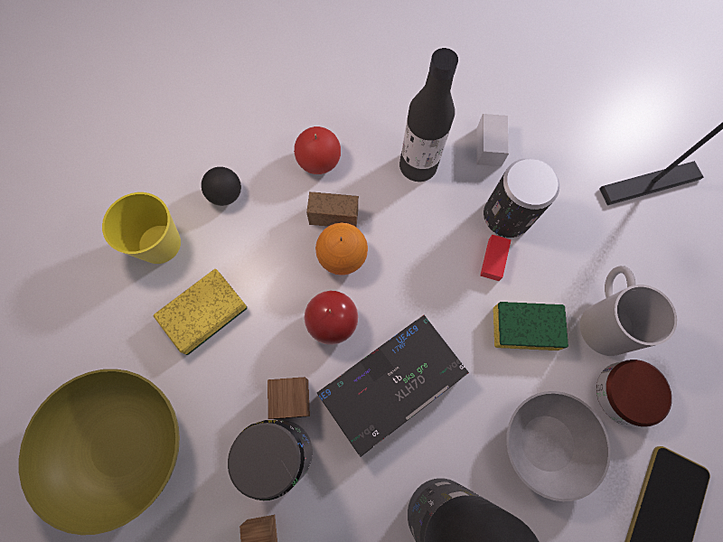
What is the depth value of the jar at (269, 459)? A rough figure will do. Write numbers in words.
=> five hundred millimetres
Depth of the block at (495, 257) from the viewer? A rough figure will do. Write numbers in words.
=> six hundred ninety-three millimetres
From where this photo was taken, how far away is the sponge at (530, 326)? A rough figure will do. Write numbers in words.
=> six hundred fifty-one millimetres
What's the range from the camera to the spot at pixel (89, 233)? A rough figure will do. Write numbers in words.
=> seven hundred sixteen millimetres
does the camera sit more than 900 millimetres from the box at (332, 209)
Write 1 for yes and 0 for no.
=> 0
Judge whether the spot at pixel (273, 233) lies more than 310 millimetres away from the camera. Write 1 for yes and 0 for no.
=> 1
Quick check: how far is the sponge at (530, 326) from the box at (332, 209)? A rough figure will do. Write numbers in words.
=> three hundred fifteen millimetres
